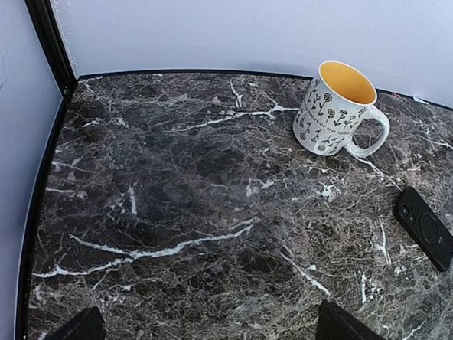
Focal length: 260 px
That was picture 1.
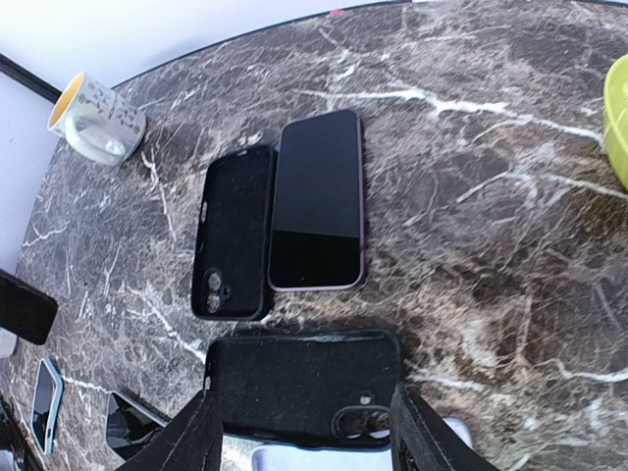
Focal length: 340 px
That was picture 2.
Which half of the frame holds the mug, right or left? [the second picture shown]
Left.
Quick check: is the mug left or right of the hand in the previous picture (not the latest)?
Right.
